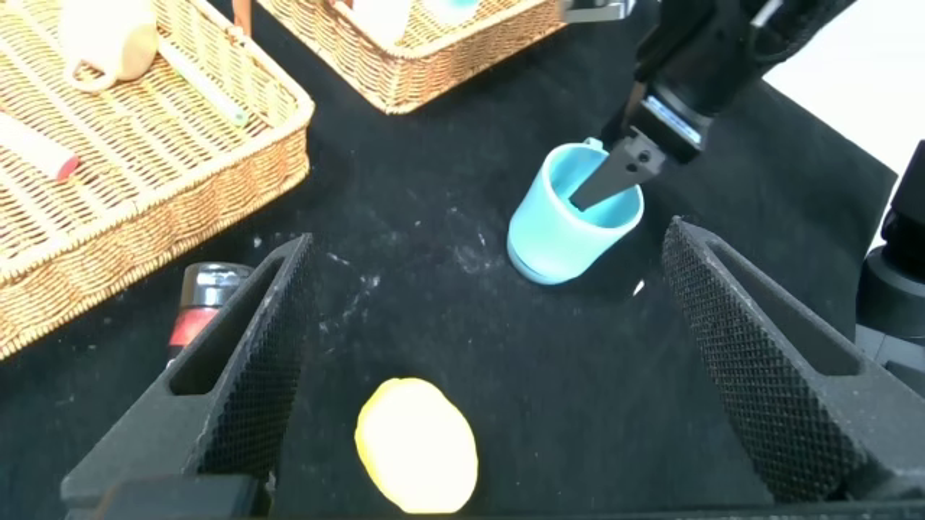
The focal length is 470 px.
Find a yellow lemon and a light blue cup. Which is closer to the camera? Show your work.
Yellow lemon: pixel (415, 441), depth: about 25.1 cm
Light blue cup: pixel (560, 237), depth: about 33.6 cm
Comparison: 25.1 < 33.6
Closer to the camera: yellow lemon
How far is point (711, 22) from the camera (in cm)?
25.6
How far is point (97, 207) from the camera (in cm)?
31.5
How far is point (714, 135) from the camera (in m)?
0.572
